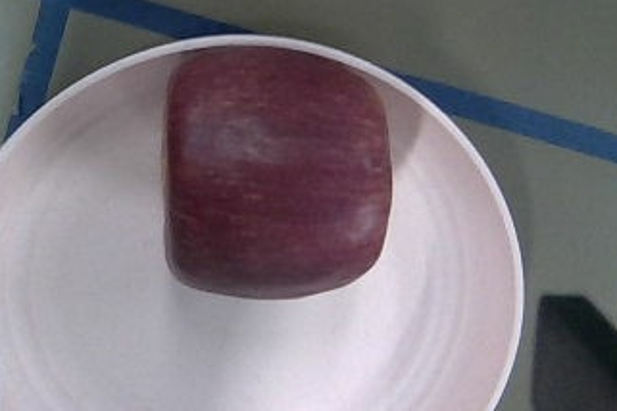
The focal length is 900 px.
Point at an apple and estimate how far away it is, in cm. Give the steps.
Position in the image: (277, 137)
Edges: (277, 48), (277, 298)
Apparent size = 298 - 48 = 250 px
Real size ≈ 7.1 cm
Depth = focal length · real size / apparent size = 900 · 7.1 / 250 = 25.6 cm
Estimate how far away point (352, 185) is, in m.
0.24
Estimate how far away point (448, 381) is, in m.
0.33
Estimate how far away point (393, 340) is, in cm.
33.2
